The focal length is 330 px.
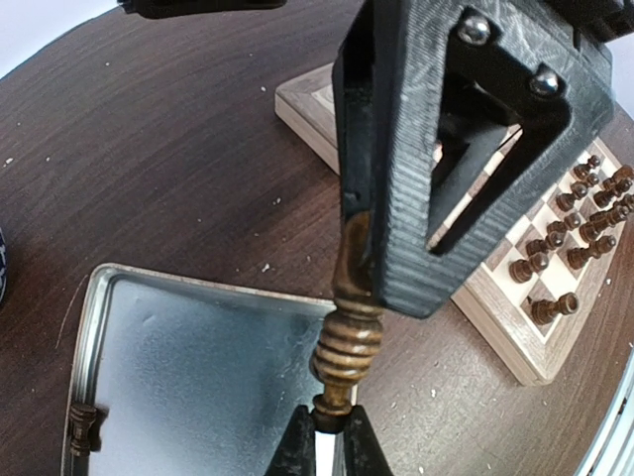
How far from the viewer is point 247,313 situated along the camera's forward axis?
7.52 inches

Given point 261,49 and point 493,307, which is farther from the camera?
point 261,49

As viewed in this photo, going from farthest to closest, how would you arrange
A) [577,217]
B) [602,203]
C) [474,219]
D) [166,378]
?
[602,203] > [577,217] > [166,378] > [474,219]

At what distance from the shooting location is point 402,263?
6.8 cm

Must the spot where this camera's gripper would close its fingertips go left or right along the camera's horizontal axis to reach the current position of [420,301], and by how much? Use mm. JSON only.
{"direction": "right", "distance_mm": 20}

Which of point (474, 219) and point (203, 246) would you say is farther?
point (203, 246)

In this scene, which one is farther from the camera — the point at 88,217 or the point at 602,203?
the point at 602,203

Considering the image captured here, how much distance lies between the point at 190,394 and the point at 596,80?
22.1cm

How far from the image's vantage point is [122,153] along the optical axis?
0.222m

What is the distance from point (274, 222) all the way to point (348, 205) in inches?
4.95

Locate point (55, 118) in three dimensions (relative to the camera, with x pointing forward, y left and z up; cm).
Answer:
(22.8, 25.4, 12.1)

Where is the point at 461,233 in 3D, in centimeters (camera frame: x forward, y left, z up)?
(7.0, -3.0, 0.3)

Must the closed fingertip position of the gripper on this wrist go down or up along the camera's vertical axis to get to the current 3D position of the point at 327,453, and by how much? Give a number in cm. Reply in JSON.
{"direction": "down", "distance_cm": 6.5}

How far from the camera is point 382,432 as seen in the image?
0.578 ft

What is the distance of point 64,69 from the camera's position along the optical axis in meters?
0.252

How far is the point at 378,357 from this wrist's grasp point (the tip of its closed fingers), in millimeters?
106

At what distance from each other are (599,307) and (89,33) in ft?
2.043

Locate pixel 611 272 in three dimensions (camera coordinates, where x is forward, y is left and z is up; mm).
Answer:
(245, -282, -24)

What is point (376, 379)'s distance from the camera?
0.618 ft

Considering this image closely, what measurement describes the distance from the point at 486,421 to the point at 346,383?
0.531ft

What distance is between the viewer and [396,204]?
6.4cm

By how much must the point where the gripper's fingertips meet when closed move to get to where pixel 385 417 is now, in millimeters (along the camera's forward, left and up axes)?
(87, -35, -49)

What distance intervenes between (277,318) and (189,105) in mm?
189

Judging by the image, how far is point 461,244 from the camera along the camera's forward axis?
0.068 m

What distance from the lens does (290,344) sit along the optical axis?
18.8cm

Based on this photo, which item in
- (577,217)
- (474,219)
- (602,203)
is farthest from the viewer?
(602,203)

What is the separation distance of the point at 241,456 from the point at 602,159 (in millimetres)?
424
